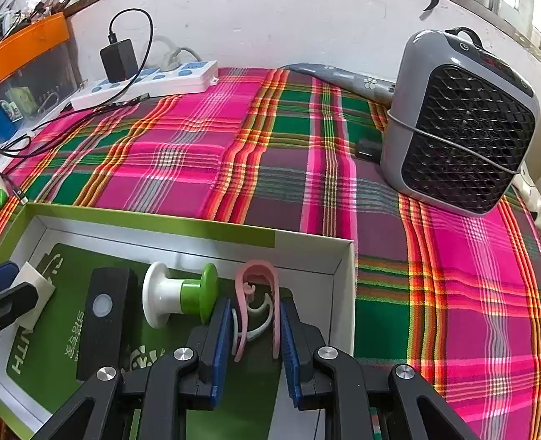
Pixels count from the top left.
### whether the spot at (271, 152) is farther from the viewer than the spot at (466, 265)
yes

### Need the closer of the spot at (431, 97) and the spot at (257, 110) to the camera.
the spot at (431, 97)

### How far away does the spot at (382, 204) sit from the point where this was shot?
roughly 17.6 centimetres

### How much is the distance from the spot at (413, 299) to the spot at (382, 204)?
roughly 7.3 centimetres

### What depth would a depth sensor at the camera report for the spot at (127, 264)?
roughly 14.2 centimetres

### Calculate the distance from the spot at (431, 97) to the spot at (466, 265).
roughly 12.0 centimetres

